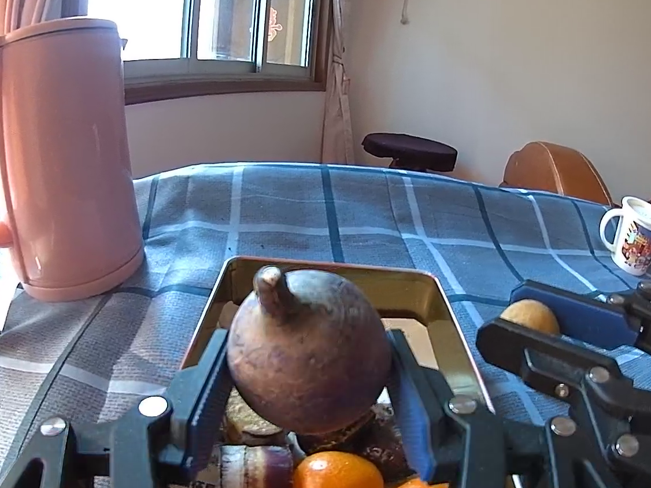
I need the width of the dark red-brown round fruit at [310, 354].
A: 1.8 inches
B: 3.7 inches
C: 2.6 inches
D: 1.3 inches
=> A
